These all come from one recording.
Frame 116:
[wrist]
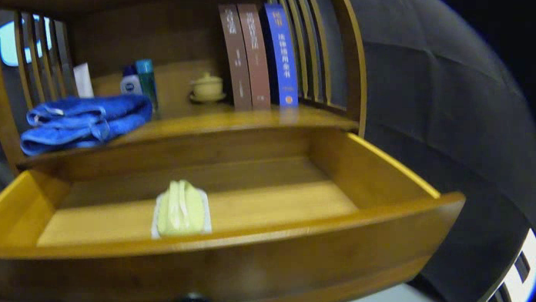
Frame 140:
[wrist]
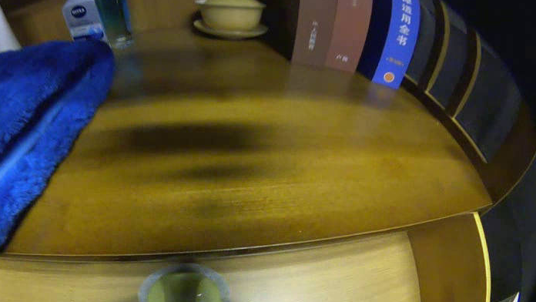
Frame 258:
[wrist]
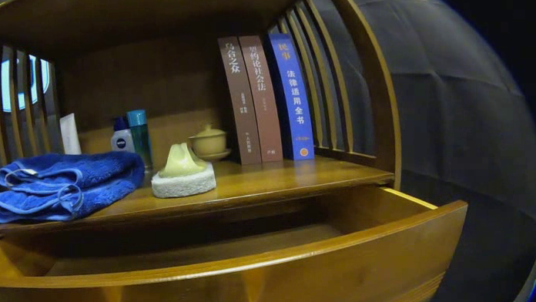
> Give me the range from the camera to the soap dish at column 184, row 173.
25.4 cm.
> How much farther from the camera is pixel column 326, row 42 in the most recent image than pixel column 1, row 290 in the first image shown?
30.1 cm.
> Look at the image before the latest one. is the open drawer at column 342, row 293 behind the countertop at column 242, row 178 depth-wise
Yep.
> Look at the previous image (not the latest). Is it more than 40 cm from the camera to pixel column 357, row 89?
Nope.
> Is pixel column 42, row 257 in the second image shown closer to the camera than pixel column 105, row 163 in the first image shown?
Yep.
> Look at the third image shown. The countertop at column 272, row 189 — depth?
26.0 cm.
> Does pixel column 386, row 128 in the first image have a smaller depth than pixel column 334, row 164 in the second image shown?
Nope.
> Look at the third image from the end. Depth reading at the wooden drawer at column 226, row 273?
12.9 cm.
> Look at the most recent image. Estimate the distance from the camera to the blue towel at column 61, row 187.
20.2 cm.
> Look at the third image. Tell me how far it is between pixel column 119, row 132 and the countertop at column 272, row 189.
36.9 cm.
